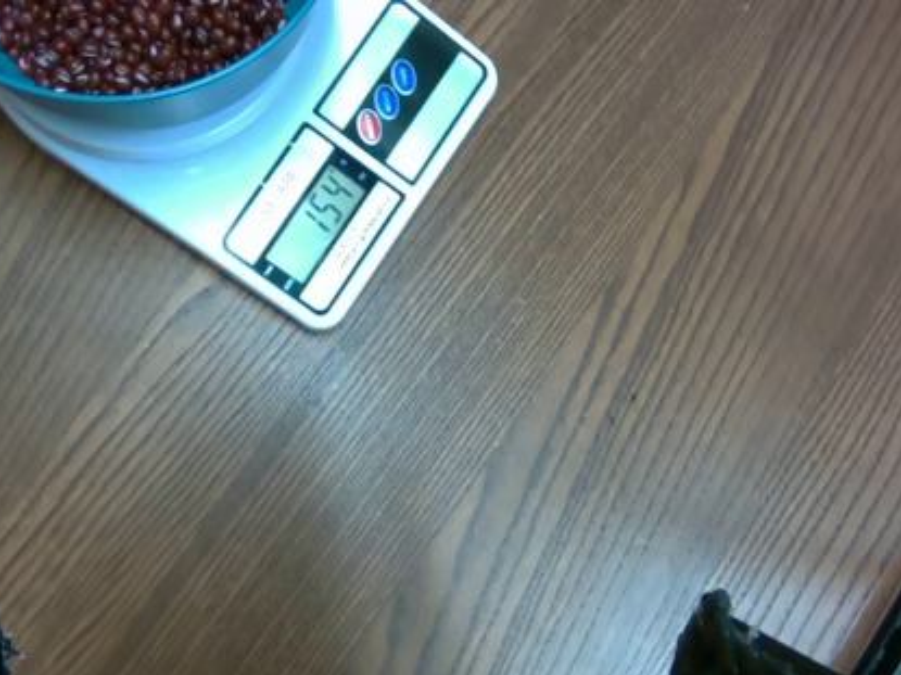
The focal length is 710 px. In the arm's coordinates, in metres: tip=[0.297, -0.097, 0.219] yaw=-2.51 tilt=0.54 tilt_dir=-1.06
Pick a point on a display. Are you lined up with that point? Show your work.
Display: pixel (315, 224)
Spot straight below the gripper: (311, 505)
Gap right in the picture: about -0.001 m
Gap up in the picture: about 0.124 m
Picture right, in the arm's axes = (cos(yaw), sin(yaw)) = (cos(-2.51), sin(-2.51)) = (-0.807, -0.590)
Picture up, in the arm's axes = (-sin(yaw), cos(yaw)) = (0.590, -0.807)
Move = gap right * picture right + gap up * picture up = -0.001 * (-0.807, -0.590) + 0.124 * (0.590, -0.807) = (0.074, -0.099) m
Goal = tip + move = (0.297, -0.097) + (0.074, -0.099) = (0.371, -0.196) m
Distance to move = sqrt(0.074^2 + (-0.099)^2) = 0.124 m
Lined up (within 0.02 m)? 0.124 >= 0.02, so no
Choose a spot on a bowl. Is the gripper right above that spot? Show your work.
Bowl: pixel (142, 111)
Spot straight below the gripper: (311, 505)
Gap right in the picture: about -0.063 m
Gap up in the picture: about 0.141 m
Picture right, in the arm's axes = (cos(yaw), sin(yaw)) = (cos(-2.51), sin(-2.51)) = (-0.807, -0.590)
Picture up, in the arm's axes = (-sin(yaw), cos(yaw)) = (0.590, -0.807)
Move = gap right * picture right + gap up * picture up = -0.063 * (-0.807, -0.590) + 0.141 * (0.590, -0.807) = (0.134, -0.077) m
Goal = tip + move = (0.297, -0.097) + (0.134, -0.077) = (0.431, -0.174) m
Distance to move = sqrt(0.134^2 + (-0.077)^2) = 0.155 m
Lined up (within 0.02 m)? 0.155 >= 0.02, so no
